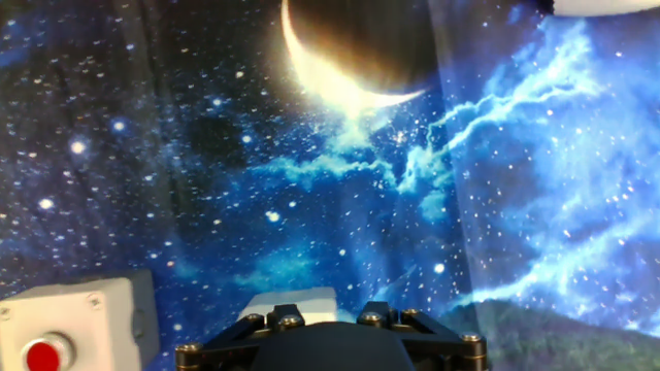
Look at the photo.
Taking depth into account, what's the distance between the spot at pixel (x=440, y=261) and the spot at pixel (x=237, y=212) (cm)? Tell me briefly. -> About 17.5 cm apart.
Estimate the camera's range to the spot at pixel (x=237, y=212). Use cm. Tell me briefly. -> Estimated at 38.9 cm.
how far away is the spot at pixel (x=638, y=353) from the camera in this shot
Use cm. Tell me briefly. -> Its depth is about 39.2 cm.
